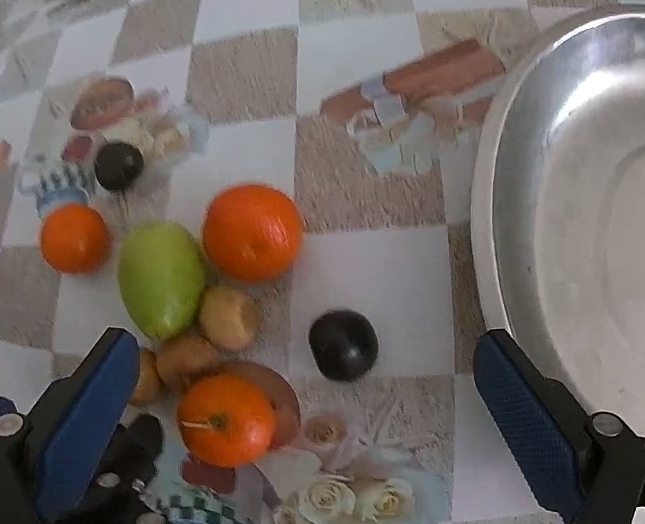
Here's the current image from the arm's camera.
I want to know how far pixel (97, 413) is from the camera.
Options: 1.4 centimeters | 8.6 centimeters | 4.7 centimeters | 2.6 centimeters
8.6 centimeters
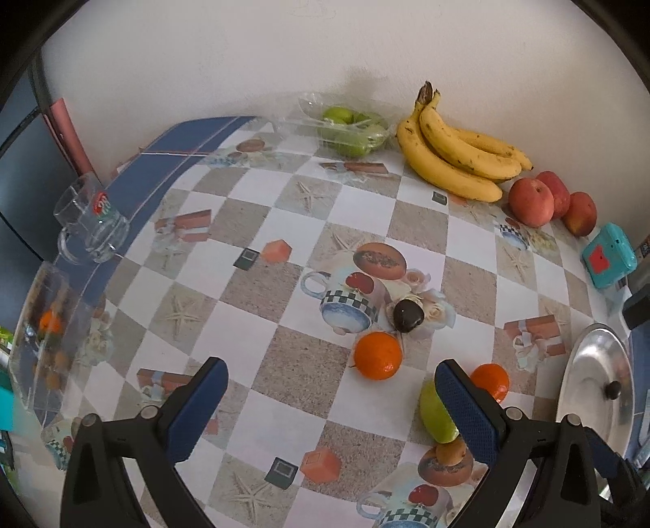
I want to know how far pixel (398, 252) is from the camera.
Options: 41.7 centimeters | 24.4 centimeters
24.4 centimeters
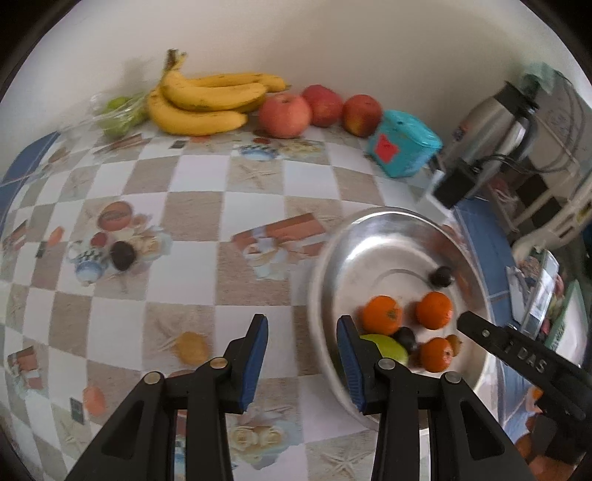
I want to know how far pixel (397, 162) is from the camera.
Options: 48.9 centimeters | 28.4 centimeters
28.4 centimeters
